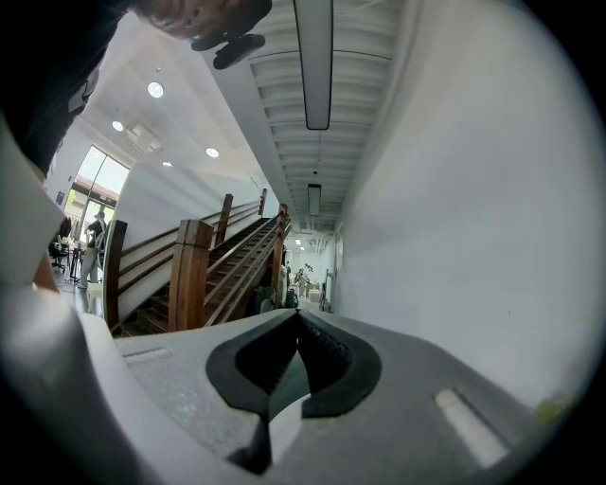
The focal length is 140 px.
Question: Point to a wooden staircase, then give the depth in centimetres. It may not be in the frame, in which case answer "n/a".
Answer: [188, 276], 72 centimeters

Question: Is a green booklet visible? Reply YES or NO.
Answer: NO

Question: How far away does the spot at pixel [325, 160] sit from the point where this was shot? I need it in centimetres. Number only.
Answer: 187

